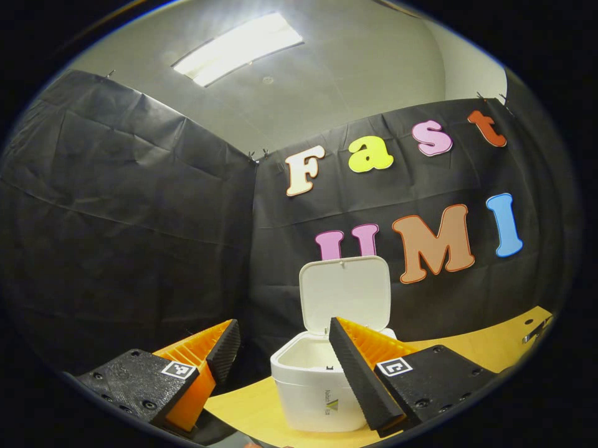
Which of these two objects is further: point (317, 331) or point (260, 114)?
point (260, 114)

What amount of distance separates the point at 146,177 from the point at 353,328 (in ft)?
2.56

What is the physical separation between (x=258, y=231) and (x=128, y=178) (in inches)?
29.63

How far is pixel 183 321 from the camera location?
0.58 metres

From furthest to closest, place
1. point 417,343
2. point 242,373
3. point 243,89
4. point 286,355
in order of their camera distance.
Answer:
point 243,89, point 242,373, point 417,343, point 286,355

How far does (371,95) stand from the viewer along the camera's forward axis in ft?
4.50

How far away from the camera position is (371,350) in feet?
0.29

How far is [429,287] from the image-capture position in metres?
0.61

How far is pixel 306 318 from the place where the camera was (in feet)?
1.37

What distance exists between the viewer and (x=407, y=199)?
2.341ft

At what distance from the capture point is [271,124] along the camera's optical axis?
1720mm

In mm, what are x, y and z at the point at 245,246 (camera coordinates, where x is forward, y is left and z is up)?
(1026, 289, -140)

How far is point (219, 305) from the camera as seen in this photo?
771 millimetres

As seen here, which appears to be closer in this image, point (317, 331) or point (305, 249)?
point (317, 331)

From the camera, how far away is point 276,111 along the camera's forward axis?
1.70 m

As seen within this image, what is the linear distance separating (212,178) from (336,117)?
50.04 inches

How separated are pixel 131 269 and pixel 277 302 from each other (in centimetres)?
70.4

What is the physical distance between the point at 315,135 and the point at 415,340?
4.256 ft

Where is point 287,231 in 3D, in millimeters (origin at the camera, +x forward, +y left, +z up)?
(993, 58, -41)

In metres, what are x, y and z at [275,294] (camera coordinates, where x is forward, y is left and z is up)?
(0.939, 0.117, -0.410)

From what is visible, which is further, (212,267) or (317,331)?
(212,267)

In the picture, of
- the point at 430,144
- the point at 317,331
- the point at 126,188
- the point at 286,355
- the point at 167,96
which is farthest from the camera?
the point at 167,96

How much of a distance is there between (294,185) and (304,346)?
0.88 metres
